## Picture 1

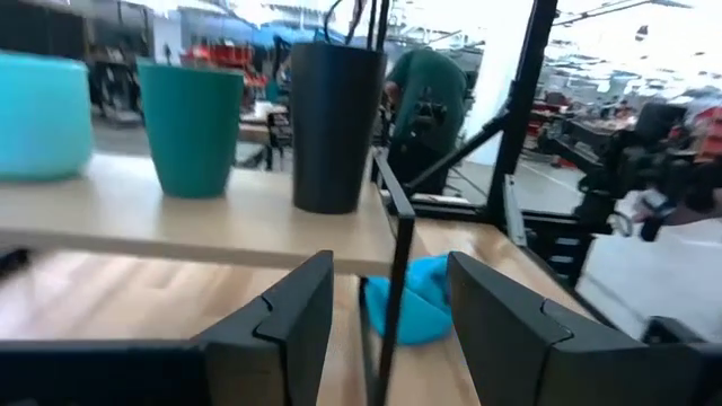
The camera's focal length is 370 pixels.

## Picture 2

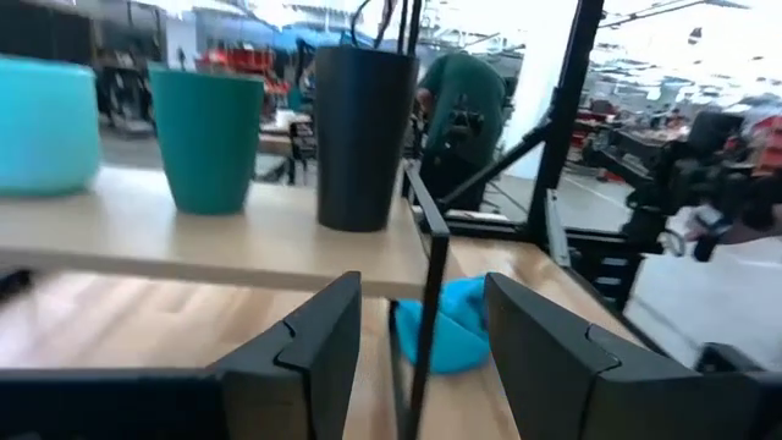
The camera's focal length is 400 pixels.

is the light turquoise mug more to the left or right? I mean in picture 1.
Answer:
left
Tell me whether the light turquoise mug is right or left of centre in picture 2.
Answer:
left
